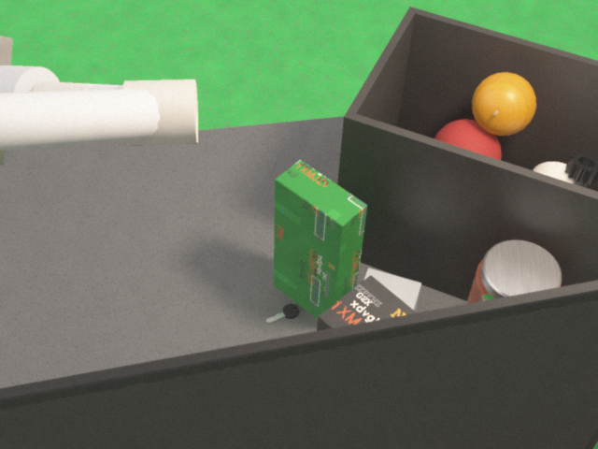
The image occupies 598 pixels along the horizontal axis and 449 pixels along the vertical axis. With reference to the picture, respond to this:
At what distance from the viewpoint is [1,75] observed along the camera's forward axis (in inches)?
31.80

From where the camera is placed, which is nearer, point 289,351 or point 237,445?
point 289,351

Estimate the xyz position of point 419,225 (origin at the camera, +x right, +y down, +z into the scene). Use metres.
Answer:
(0.130, 0.002, 0.968)

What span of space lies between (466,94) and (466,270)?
0.714 feet

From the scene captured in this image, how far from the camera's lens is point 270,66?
2301 millimetres

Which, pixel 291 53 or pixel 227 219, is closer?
pixel 227 219

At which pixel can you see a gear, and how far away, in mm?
(582, 168), 941 mm

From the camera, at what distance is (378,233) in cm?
100.5

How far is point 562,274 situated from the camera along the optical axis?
3.046 ft

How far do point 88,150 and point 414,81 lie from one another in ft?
1.401

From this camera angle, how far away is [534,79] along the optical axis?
1.005 metres

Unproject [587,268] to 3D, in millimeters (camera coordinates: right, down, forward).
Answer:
(292, 45, 908)

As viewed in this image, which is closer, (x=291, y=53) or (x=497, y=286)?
(x=497, y=286)

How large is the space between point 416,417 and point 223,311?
0.443m

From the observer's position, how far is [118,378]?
0.478 metres

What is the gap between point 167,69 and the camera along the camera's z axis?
7.488ft

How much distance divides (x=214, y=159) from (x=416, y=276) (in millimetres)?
310

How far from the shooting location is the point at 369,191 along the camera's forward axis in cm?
96.1
